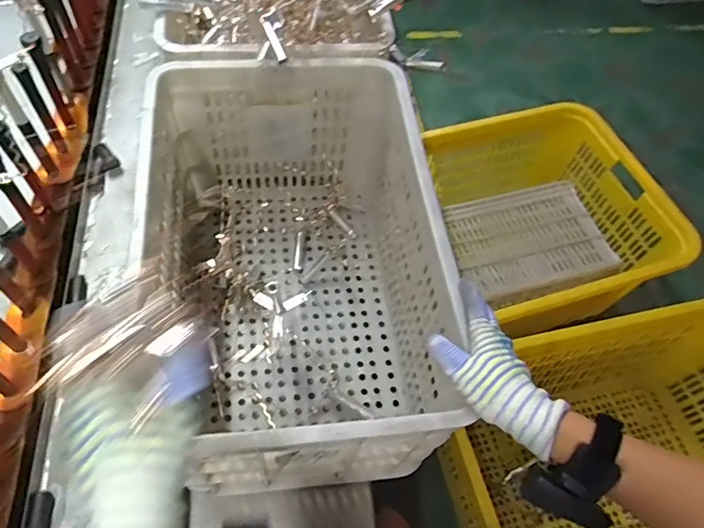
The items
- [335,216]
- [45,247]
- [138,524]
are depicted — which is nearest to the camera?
[138,524]

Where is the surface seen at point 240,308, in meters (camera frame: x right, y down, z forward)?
(-0.177, 0.071, 0.815)

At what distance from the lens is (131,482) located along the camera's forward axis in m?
0.26

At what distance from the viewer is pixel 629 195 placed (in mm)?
1345

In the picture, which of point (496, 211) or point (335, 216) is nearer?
point (335, 216)

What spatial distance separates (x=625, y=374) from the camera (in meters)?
1.39

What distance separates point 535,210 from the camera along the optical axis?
4.443ft

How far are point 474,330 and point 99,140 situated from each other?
623 mm

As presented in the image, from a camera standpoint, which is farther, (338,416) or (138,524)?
(338,416)

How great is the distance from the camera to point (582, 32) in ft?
6.40

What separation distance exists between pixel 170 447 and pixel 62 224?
19.74 inches

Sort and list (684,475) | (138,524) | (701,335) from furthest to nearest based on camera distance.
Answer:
(701,335) > (684,475) > (138,524)

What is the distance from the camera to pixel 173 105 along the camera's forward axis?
749mm

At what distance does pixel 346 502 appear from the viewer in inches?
27.71

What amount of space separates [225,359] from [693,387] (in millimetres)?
1180

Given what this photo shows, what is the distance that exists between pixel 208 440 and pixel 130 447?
194mm

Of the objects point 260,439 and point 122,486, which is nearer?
point 122,486

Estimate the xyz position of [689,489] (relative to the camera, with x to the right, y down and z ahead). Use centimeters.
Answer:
(25.6, 17.2, 40.6)

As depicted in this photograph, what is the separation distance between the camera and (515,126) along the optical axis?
4.863 ft

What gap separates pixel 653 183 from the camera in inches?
49.42

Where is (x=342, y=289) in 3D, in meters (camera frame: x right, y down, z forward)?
(-0.017, 0.043, 0.863)

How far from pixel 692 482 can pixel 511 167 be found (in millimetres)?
1304

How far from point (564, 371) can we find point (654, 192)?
51.1cm
